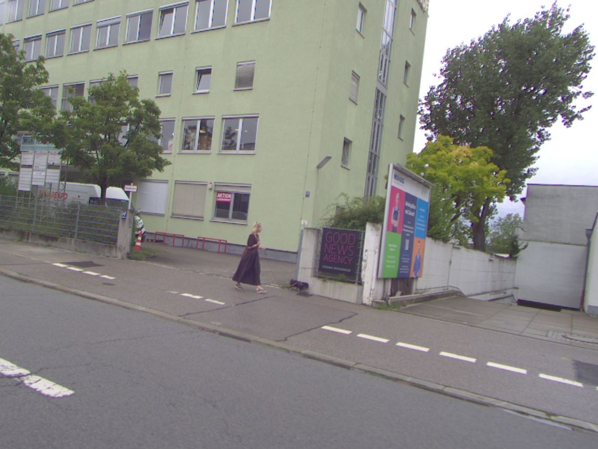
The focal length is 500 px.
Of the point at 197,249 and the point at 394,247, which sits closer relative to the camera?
the point at 394,247

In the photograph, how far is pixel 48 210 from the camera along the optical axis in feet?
64.5

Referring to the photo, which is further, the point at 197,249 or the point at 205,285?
the point at 197,249

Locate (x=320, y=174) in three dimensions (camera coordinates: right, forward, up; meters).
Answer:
(0.95, 23.39, 2.23)

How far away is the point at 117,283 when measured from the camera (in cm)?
1177

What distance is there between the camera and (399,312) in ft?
39.4

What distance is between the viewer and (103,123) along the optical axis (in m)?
18.4

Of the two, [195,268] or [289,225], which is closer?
[195,268]

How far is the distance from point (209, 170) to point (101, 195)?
6797 millimetres

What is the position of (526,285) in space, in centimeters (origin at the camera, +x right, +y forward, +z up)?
(1671, 3948, -439)

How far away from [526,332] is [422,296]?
4.03m

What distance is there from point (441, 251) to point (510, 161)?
19298mm

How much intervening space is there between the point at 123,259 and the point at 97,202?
2842 mm

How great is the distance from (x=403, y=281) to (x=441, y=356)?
5.55 metres

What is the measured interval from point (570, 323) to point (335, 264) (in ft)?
22.3

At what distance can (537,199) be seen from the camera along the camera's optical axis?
44219mm

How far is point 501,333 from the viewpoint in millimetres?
10680

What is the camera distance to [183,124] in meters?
27.4

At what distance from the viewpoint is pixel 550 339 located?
10.8 meters

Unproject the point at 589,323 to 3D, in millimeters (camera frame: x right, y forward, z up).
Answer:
(8044, 15106, -2673)

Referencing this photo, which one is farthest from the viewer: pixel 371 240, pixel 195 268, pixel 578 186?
pixel 578 186

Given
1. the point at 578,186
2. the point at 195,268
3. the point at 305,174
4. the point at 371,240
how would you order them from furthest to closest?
the point at 578,186
the point at 305,174
the point at 195,268
the point at 371,240

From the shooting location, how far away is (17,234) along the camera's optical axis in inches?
735
